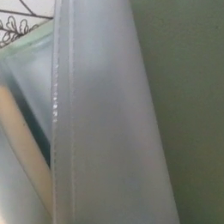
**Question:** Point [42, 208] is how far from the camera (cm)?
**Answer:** roughly 10.6 cm

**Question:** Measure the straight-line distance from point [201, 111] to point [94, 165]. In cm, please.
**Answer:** roughly 3.5 cm

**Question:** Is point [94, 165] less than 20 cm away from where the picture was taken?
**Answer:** yes

